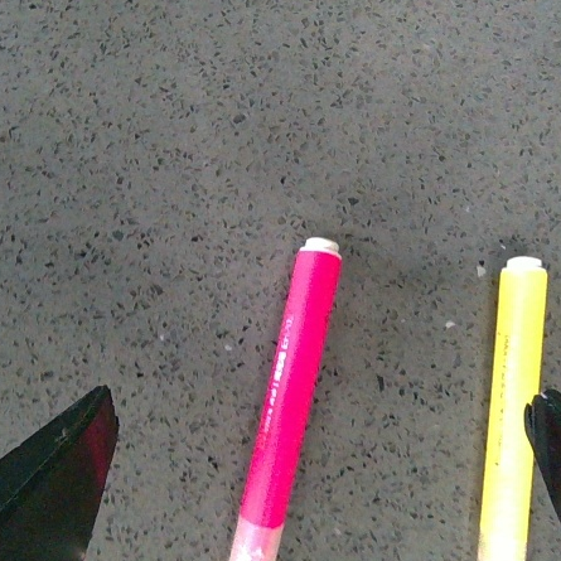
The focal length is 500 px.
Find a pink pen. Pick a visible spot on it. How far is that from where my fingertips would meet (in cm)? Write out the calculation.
Where the fingertips would meet: pixel (311, 403), depth ≈ 10.0 cm
Pink pen: pixel (295, 391), depth ≈ 16.2 cm
Forward = object depth - fingertip depth = 16.2 - 10.0 = 6.2 cm
Right of the fingertips ≈ 0.0 cm
Down from the fingertips ≈ 1.0 cm
Straight-line distance = √(forward² + right² + down²) = √(6.2² + 0.0² + 1.0²) = 6.3 cm
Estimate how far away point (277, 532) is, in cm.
15.8
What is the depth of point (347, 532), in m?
0.168
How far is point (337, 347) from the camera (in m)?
0.174
